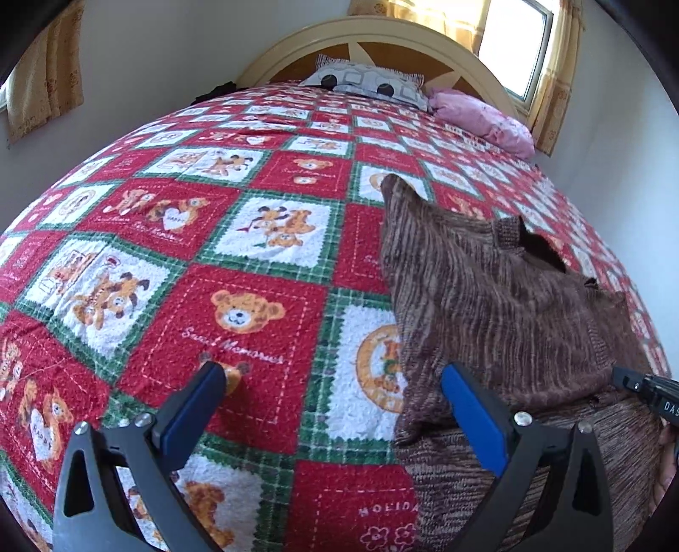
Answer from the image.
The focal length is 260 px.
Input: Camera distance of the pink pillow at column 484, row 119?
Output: 86.1 cm
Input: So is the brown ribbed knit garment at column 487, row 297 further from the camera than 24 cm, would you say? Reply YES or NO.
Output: NO
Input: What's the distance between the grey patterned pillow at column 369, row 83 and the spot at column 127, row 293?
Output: 128.5 cm
